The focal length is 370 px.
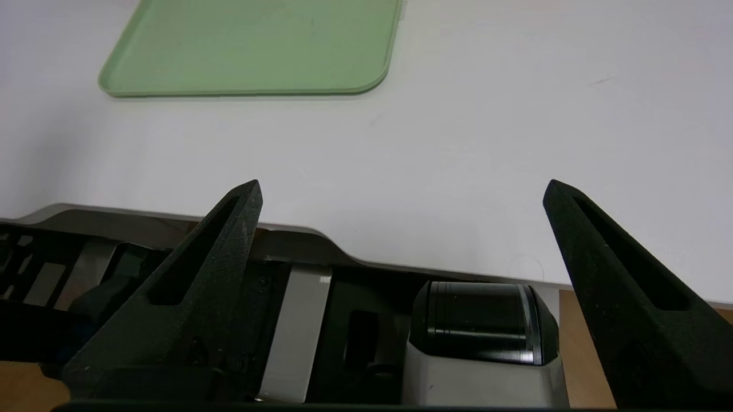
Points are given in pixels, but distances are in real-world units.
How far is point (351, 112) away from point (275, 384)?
289 mm

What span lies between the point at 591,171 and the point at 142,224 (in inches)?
19.61

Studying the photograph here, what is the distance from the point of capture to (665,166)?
285 millimetres

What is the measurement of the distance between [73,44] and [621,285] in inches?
27.87

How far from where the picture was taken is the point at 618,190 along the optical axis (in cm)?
28.5

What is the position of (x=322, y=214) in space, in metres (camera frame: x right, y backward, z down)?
(-0.043, -0.334, 0.005)

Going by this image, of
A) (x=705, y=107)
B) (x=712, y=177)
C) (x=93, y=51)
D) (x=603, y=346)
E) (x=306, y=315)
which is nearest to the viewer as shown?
(x=603, y=346)

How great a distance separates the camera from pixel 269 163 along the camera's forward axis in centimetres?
36.9

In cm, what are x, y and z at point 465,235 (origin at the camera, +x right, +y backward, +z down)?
(7.7, -29.8, 2.2)

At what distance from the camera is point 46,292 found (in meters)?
0.501

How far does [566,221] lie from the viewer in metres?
0.106

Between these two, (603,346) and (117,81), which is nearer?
(603,346)

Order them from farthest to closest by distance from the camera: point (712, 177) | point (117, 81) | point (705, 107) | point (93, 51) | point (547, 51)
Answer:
1. point (93, 51)
2. point (117, 81)
3. point (547, 51)
4. point (705, 107)
5. point (712, 177)

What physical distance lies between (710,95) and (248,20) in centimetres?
48.2

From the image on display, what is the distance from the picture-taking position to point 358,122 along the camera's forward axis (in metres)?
0.365

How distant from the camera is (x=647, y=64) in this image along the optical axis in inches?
12.72

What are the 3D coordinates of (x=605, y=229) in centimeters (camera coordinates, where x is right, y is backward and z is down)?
(6.1, -9.5, 0.5)

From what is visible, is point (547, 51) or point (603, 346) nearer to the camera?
point (603, 346)

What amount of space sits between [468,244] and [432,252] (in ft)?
0.096

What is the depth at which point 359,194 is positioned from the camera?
1.094ft

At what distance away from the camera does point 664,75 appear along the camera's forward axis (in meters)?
0.315

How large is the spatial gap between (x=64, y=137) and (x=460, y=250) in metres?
0.492

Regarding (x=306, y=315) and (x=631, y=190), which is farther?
(x=306, y=315)
